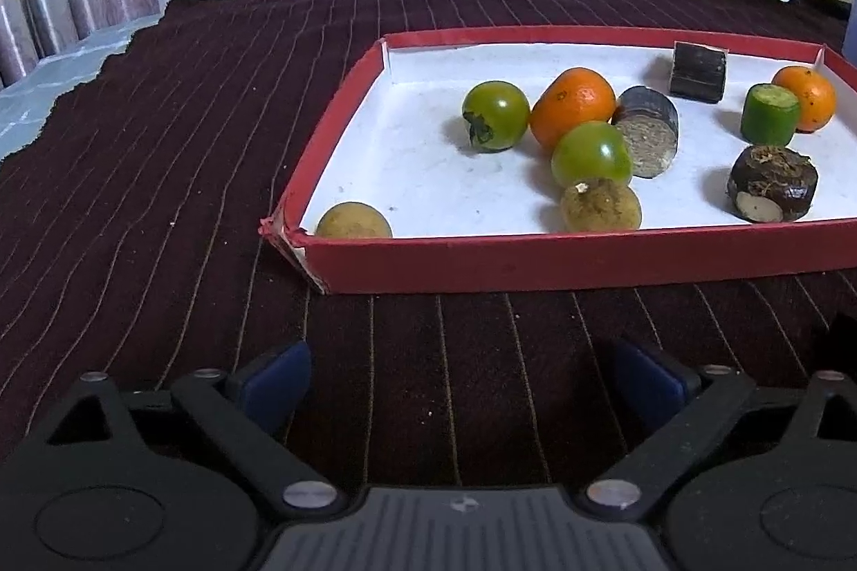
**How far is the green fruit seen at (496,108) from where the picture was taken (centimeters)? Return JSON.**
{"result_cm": 23.9}

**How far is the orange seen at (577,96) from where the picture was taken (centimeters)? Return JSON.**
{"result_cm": 22.4}

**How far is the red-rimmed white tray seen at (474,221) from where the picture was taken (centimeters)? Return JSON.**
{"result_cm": 21.5}

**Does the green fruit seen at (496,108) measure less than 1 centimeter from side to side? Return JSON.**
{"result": false}

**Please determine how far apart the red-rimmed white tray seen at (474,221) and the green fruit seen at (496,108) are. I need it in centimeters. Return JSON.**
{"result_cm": 5.9}

